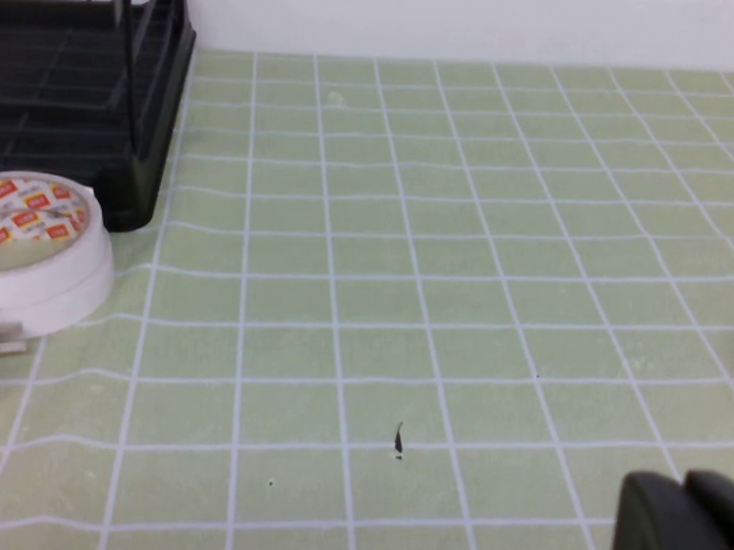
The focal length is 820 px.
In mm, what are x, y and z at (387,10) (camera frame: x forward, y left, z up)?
(699, -17, 219)

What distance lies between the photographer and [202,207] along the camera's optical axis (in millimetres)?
519

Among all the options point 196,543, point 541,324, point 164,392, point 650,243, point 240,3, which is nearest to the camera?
point 196,543

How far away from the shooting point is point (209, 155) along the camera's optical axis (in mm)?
564

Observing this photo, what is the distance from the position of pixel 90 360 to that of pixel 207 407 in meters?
0.066

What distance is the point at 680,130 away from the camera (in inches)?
26.54

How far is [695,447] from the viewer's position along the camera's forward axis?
0.418 m

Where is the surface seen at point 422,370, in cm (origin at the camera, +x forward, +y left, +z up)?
(43.3, -2.9, -5.1)

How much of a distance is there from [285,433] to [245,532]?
5.7 centimetres

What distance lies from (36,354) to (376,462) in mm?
177

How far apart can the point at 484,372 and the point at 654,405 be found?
0.090m

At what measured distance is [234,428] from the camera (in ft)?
1.274

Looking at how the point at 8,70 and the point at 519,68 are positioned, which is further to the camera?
the point at 519,68

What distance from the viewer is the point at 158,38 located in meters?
0.631

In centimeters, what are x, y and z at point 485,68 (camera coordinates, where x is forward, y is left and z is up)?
(71.8, -10.1, 17.6)

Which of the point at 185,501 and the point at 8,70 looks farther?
the point at 8,70

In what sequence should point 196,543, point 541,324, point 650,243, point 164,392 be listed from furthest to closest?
point 650,243, point 541,324, point 164,392, point 196,543

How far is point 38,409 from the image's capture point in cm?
38.2

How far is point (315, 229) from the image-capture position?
51.6 cm

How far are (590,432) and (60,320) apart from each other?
27.4 centimetres

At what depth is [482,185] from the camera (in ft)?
1.896

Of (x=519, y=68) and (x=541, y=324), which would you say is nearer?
(x=541, y=324)

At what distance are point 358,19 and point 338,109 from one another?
0.364 feet
